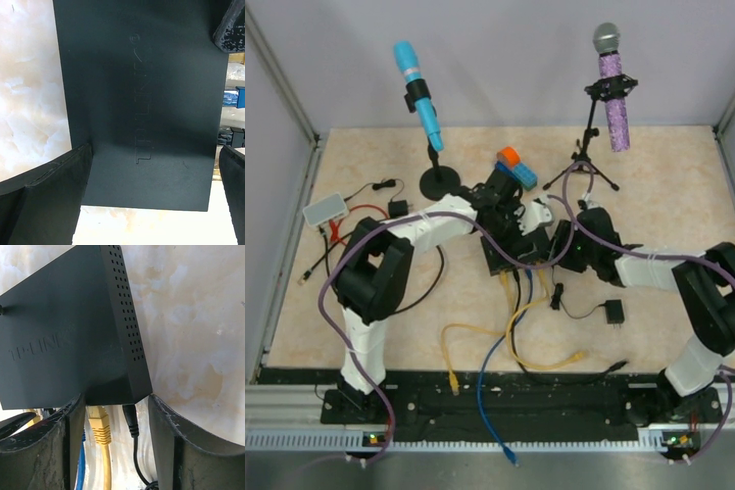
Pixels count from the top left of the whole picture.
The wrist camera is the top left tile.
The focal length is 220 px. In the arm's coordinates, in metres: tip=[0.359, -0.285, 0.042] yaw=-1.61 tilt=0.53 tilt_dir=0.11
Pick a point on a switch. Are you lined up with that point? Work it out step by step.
Switch: at (136, 102)
Spot straight below the gripper: (153, 150)
Error right in the picture ≈ -0.010 m
Error up in the picture ≈ 0.034 m
Picture right, in the arm's axes = (cos(yaw), sin(yaw)) = (cos(-1.61), sin(-1.61)) = (-0.039, -0.999)
Picture up, in the arm's axes = (-sin(yaw), cos(yaw)) = (0.999, -0.039)
Move = error right × picture right + error up × picture up = -0.010 × (-0.039, -0.999) + 0.034 × (0.999, -0.039) = (0.034, 0.009) m
Target = tip + move = (0.359, -0.285) + (0.034, 0.009) = (0.393, -0.276) m
Distance to move = √(0.034² + 0.009²) = 0.035 m
Lined up (within 0.02 m)? 0.035 ≥ 0.02, so no
